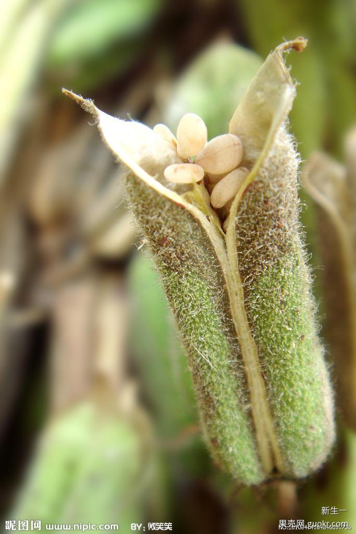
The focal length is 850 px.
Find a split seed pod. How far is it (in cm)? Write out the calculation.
Position in the image: (242, 291)
Edge pixels: (270, 53), (273, 476)
Span in pixels = √((273 - 270)² + (476 - 53)²) = 423 px
True span ≈ 2.8 cm
Distance from the camera = focal length × true span / span in pixels = 850 × 2.8 / 423 = 5.6 cm
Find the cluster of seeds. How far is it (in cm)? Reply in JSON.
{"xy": [206, 160], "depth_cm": 5.2}
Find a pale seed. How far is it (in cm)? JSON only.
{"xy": [221, 154], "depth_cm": 5.2}
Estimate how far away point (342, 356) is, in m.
0.071
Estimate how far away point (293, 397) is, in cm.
5.9
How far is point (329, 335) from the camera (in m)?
0.071
